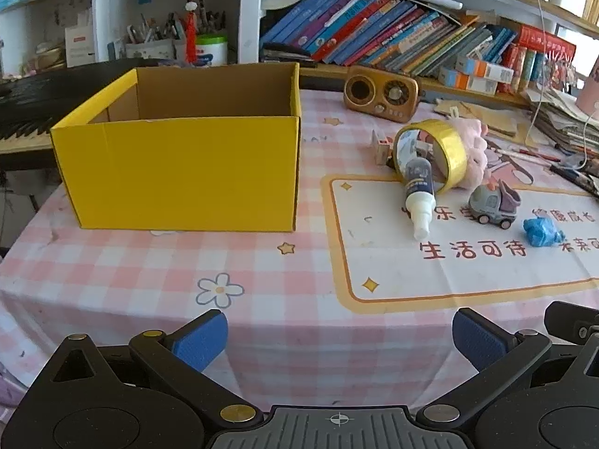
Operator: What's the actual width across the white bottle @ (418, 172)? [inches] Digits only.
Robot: 1.2
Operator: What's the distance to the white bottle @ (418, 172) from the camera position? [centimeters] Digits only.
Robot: 39.6
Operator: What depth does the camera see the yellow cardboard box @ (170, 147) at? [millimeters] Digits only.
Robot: 263
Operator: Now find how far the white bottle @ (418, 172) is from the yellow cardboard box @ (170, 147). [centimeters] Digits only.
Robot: 26.9
